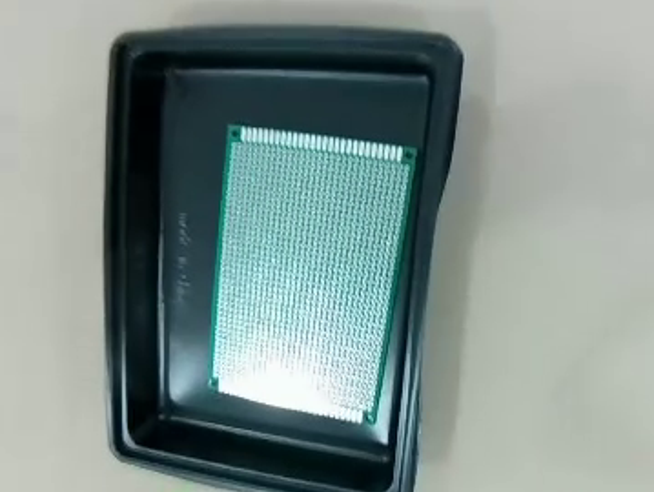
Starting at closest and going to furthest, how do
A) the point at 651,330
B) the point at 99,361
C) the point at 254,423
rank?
the point at 651,330 → the point at 254,423 → the point at 99,361

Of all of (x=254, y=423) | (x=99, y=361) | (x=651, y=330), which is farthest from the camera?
(x=99, y=361)

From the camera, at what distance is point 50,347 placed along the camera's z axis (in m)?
0.321

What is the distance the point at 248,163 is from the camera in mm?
273

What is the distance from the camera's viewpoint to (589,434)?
0.251 m

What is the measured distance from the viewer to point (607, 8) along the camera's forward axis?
225mm

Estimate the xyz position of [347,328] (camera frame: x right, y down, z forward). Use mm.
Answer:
(8, 35, 273)

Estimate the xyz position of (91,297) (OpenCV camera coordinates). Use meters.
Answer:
(-0.116, 0.023, 0.308)

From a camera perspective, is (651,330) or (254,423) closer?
(651,330)

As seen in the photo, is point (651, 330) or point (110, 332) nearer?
point (651, 330)

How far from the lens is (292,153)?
10.52 inches

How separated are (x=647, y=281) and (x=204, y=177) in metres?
0.189

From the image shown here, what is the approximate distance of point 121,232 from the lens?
10.34 inches

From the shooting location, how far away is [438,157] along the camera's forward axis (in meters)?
0.224

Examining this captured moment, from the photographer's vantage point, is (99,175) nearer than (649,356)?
No

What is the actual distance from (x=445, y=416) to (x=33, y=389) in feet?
0.730

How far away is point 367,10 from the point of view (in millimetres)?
251

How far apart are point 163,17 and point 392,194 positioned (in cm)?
13.0

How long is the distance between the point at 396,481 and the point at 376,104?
15.2 cm

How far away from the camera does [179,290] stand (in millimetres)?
291

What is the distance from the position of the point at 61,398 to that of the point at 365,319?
0.578 ft

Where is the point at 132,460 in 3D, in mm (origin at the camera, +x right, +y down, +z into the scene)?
(-90, 95, 277)

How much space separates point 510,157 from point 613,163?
1.58 inches
